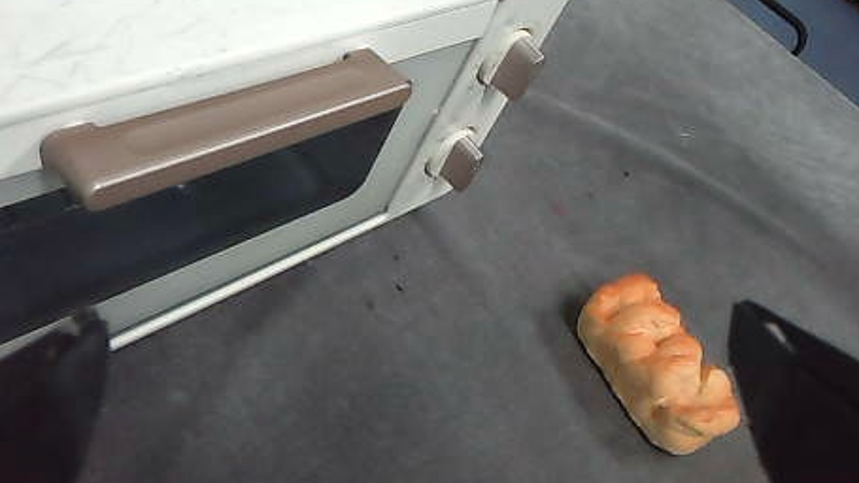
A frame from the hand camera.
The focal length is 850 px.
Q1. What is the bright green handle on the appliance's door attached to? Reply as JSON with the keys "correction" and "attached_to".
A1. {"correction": "The handle is brown, not bright green.", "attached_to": "the front of the appliance's door"}

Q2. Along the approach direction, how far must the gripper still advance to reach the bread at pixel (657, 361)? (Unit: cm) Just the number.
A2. 30.5

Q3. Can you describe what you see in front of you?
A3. A small braided loaf lies on a grey surface near a white oven-like appliance with a brownish handle and two knobs, with dark gripper fingers at the edges of the view.

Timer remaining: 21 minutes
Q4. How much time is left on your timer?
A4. There are 21 minutes left on the timer.

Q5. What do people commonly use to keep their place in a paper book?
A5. A bookmark

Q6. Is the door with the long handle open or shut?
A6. The door is shut.

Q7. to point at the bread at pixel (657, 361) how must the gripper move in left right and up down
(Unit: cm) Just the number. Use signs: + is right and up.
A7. [13.3, -22.5]

